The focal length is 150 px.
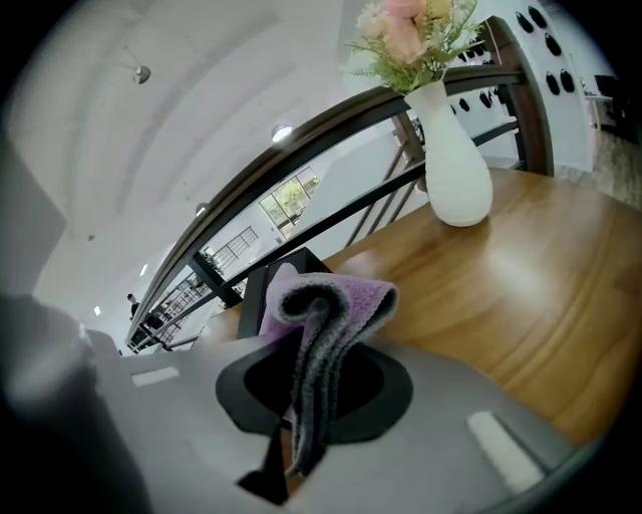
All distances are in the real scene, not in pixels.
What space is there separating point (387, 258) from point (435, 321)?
0.435 ft

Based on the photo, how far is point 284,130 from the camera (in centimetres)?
300.9

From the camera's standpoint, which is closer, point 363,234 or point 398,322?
point 398,322

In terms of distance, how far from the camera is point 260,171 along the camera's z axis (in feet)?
1.156

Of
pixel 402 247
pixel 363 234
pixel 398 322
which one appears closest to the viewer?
pixel 398 322

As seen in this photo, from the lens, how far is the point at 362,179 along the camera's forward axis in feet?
5.442

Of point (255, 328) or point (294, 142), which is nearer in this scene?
point (255, 328)

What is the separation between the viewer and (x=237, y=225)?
6198 millimetres

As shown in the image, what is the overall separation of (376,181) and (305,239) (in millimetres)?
1606

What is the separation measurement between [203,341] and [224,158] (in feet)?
18.089

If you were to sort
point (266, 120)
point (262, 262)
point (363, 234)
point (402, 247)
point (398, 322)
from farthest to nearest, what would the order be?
point (266, 120)
point (363, 234)
point (262, 262)
point (402, 247)
point (398, 322)

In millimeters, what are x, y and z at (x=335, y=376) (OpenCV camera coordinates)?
(9, 71, 75)

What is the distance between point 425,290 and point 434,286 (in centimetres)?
1.3

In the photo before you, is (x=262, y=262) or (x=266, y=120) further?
(x=266, y=120)

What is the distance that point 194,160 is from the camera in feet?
10.774

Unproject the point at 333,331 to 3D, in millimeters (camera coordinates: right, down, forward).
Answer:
(8, 41, 77)

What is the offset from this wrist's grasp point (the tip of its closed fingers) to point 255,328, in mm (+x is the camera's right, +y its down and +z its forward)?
(-73, 38, 64)

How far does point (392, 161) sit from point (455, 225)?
1.827 m

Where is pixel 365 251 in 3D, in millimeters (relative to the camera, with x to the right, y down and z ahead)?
(93, -9, 297)

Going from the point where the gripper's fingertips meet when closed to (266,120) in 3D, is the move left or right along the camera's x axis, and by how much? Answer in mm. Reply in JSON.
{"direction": "left", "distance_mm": 1526}

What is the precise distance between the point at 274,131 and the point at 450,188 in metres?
4.279

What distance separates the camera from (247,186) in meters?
0.369

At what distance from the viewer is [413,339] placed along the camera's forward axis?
131 millimetres

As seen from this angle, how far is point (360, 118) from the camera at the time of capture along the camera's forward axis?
29.5 cm

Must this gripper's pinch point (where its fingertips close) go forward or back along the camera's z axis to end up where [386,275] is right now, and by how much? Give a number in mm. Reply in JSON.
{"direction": "forward", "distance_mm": 112}

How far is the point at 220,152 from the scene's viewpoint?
3.601 meters

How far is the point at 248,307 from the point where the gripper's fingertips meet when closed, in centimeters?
13.3
